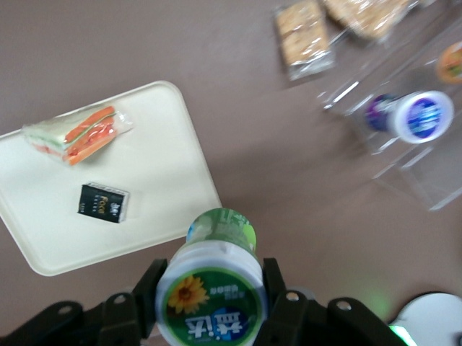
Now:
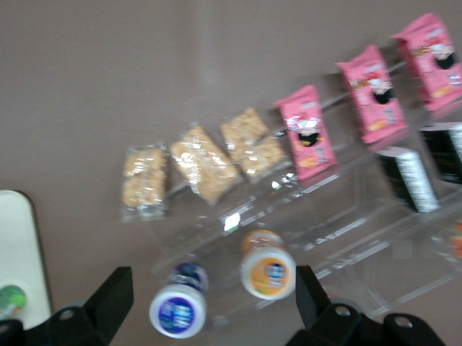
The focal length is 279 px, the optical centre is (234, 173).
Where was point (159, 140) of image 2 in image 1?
out of view
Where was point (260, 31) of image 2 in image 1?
out of view
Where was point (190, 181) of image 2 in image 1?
[353, 24]
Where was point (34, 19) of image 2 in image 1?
out of view
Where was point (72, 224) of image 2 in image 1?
[223, 107]
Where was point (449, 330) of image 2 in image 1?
out of view
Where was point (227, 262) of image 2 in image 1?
hidden
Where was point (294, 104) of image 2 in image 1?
out of view
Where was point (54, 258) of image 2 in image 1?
[211, 147]
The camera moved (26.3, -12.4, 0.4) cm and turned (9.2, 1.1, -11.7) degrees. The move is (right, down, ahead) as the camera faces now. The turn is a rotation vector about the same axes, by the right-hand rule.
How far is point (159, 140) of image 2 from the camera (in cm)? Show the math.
In image 1: out of view, so can't triangulate
Estimated depth ≈ 45.1 cm
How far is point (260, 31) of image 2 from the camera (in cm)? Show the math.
In image 1: out of view, so can't triangulate
Estimated depth ≈ 43.1 cm
